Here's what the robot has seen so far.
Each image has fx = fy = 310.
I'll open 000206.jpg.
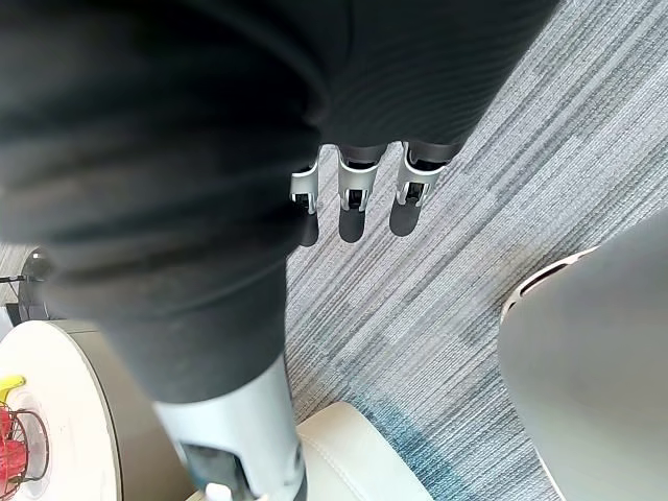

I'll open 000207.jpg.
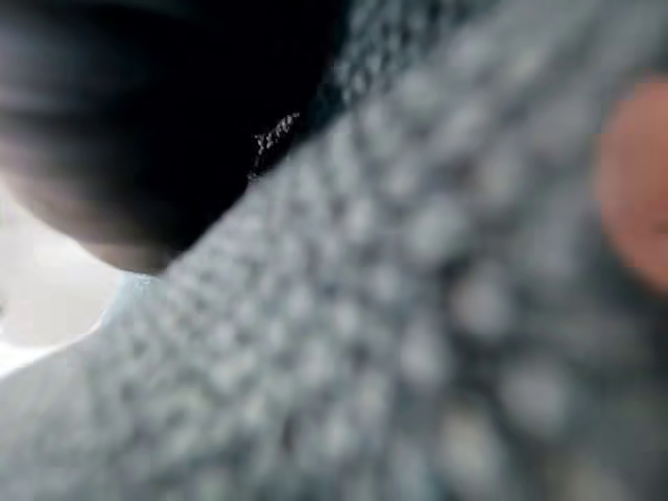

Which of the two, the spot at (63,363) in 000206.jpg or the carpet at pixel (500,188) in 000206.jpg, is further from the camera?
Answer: The spot at (63,363) in 000206.jpg.
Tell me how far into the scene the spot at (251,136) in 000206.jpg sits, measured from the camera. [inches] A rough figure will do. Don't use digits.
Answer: Two inches.
